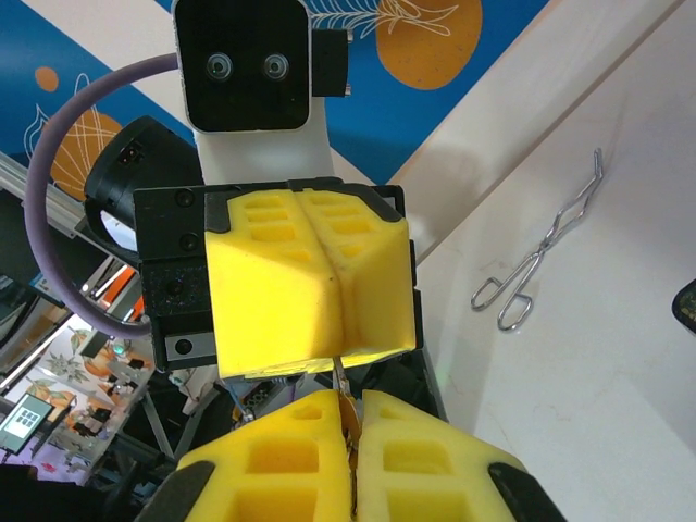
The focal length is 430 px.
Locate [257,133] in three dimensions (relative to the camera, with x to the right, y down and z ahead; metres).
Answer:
(-0.032, -0.046, 0.153)

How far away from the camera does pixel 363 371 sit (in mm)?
466

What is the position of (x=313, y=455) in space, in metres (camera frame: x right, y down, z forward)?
(-0.005, 0.033, 0.071)

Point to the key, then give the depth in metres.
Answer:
(346, 408), 0.082 metres

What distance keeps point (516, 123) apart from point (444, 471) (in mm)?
730

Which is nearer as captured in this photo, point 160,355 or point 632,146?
point 160,355

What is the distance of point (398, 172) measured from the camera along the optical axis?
2.388ft

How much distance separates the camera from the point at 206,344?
0.158 meters

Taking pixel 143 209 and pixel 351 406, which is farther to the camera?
pixel 143 209

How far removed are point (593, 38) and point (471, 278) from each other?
42.2 centimetres

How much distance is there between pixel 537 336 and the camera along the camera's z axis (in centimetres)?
42.4

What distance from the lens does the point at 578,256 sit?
44.5 cm

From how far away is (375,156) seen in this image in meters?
0.715

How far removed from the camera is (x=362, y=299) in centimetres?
8.5

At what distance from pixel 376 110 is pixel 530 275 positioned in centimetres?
36.3

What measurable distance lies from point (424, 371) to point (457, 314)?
89 mm

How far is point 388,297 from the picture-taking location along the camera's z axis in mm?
94

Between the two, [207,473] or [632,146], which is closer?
[207,473]
